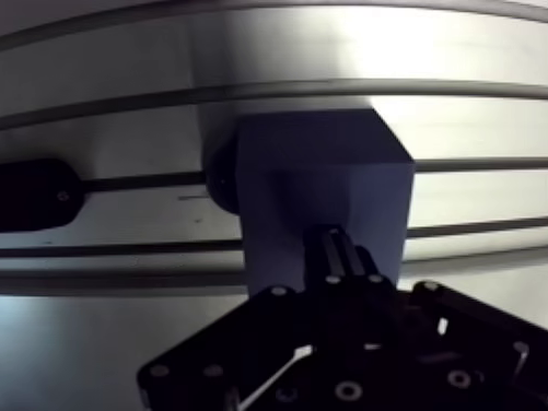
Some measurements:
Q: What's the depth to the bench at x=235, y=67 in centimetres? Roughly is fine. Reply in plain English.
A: About 21 cm.
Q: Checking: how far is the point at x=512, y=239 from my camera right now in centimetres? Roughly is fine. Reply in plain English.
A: Depth: 28 cm.
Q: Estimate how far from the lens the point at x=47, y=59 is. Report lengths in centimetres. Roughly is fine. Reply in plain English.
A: It's 20 cm away.
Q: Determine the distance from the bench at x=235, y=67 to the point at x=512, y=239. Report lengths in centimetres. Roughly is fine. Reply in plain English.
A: Looks like 23 cm.
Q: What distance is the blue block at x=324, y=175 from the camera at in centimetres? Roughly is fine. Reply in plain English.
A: Approximately 17 cm.
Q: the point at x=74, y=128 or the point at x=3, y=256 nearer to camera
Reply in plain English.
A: That's the point at x=74, y=128.
